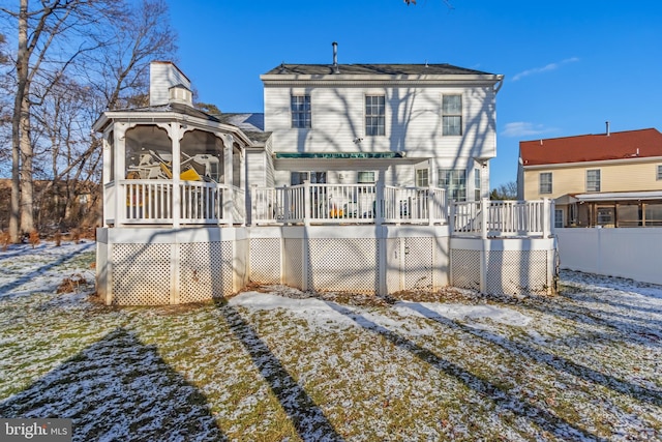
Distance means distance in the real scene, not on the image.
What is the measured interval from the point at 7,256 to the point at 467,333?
42.6 feet

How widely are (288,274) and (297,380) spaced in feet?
12.5

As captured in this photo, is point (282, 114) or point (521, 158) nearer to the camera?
point (282, 114)

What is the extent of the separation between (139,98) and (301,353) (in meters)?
23.9

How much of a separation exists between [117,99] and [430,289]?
23.6 metres

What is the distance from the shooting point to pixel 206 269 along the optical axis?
5785 mm

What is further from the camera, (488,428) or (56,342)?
(56,342)

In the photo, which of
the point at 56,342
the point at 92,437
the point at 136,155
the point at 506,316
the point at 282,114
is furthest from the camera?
the point at 282,114

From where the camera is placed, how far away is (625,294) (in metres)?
6.59

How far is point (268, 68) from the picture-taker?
12.0 meters

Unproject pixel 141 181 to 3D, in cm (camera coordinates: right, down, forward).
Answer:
(-349, -72, 550)

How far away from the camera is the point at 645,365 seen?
350cm

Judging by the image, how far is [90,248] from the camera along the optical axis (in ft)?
38.2

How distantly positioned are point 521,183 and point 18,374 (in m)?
25.3

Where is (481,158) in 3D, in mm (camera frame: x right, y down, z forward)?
(5596, -2308, 11109)

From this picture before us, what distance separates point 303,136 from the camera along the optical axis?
435 inches

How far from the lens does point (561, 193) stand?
63.0 feet

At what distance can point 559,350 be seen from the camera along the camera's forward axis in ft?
12.7

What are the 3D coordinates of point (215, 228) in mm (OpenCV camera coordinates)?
(-2290, 144, 5934)

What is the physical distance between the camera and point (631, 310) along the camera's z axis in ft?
18.3

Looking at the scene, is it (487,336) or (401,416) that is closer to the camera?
(401,416)

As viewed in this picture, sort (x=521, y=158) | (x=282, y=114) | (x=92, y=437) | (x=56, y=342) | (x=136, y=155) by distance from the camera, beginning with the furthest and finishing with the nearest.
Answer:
(x=521, y=158), (x=282, y=114), (x=136, y=155), (x=56, y=342), (x=92, y=437)

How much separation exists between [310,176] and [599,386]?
9.54m
